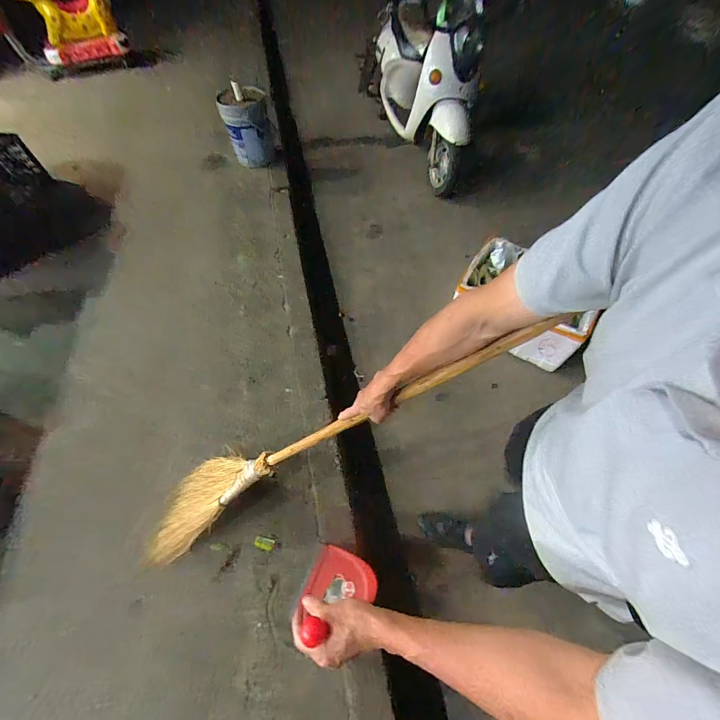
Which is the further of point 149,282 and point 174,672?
point 149,282

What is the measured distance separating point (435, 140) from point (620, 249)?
213.0 centimetres

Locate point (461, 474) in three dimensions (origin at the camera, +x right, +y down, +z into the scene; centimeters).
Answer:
(44.5, 50.5, 145.4)

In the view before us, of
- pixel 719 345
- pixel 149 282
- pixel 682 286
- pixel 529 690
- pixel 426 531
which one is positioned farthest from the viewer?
pixel 149 282

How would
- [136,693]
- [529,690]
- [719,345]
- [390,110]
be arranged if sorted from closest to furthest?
1. [719,345]
2. [529,690]
3. [136,693]
4. [390,110]

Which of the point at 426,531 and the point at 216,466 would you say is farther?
the point at 426,531

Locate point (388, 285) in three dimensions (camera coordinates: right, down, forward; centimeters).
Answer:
(19.3, -51.1, 225.6)

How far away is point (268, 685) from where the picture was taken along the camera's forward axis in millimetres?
982

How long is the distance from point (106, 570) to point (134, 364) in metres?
0.798

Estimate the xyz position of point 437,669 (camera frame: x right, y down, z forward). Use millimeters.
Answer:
(91, 362, 386)

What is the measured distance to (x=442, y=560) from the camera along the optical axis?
128.6 centimetres

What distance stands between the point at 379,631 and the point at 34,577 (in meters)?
1.357

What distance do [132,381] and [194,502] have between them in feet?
2.243

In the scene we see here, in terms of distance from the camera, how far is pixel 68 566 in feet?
3.787

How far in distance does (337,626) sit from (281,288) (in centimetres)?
160.9

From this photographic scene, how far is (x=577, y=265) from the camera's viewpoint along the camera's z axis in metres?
0.314

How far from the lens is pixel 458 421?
1538 millimetres

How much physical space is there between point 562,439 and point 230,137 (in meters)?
2.479

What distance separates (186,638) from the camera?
1026mm

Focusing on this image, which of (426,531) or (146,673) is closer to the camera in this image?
(146,673)

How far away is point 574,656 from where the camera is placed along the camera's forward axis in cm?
33.5

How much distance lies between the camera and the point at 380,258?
2.062m

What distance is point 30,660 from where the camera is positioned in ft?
3.303
